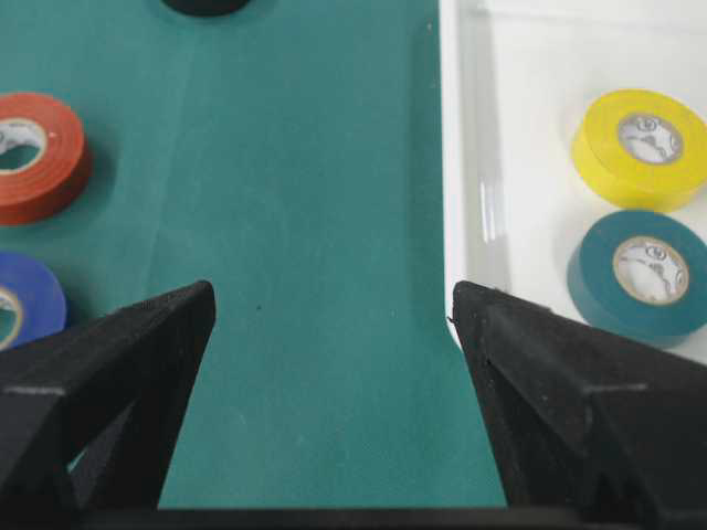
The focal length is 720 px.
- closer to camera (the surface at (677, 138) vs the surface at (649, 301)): the surface at (649, 301)
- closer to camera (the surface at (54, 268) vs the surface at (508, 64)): the surface at (54, 268)
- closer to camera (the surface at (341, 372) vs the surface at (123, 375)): the surface at (123, 375)
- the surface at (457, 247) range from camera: 32.2 cm
